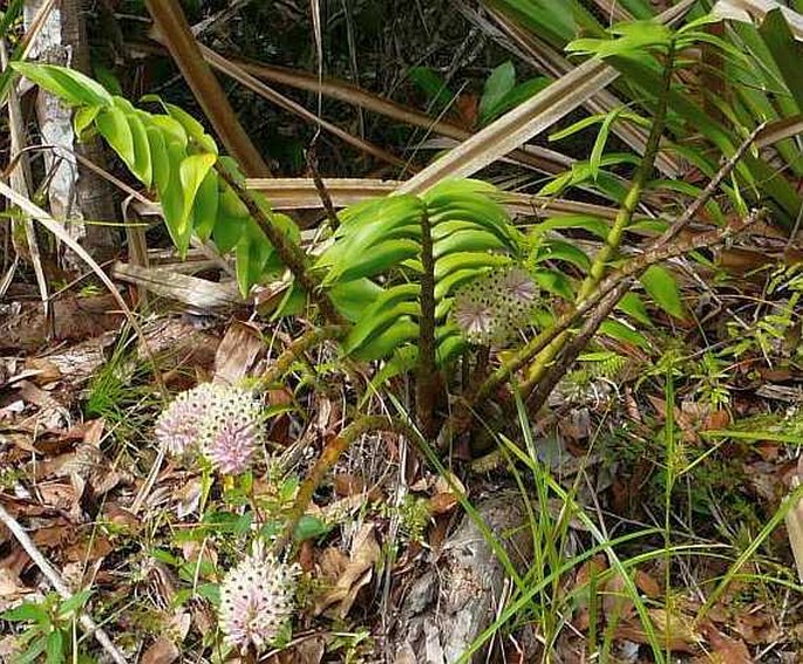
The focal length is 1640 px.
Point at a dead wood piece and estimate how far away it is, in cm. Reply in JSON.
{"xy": [181, 287], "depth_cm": 127.4}
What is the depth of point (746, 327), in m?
1.271
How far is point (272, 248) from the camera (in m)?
1.032
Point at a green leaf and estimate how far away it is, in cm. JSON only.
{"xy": [175, 197], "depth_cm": 96.8}
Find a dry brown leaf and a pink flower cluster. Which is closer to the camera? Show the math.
Dry brown leaf: at (352, 572), depth ≈ 111.8 cm
Pink flower cluster: at (257, 600), depth ≈ 87.7 cm
Compare the depths: 87.7 < 111.8
Closer: pink flower cluster
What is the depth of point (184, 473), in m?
1.200
